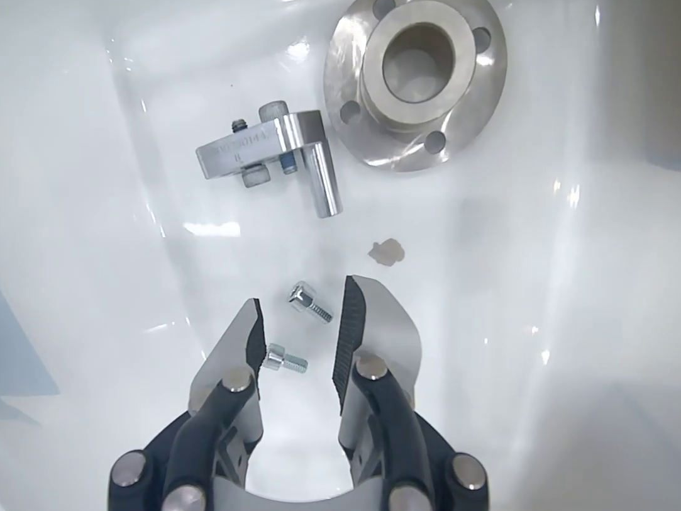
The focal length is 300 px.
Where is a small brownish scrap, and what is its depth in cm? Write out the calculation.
Pixel: (385, 252)
Opposite edges: (375, 241), (399, 261)
Apparent span = sqrt((399 - 375)^2 + (261 - 241)^2) = 31 px
Physical span: about 1.3 cm
Depth = focal length * physical span / apparent span = 300 * 1.3 / 31 = 12.6 cm
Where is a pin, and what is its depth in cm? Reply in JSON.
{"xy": [278, 154], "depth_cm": 9.6}
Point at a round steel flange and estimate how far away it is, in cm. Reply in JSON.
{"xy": [415, 71], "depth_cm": 9.6}
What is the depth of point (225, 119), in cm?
11.8
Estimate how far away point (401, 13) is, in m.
0.083
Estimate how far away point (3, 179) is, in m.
0.150
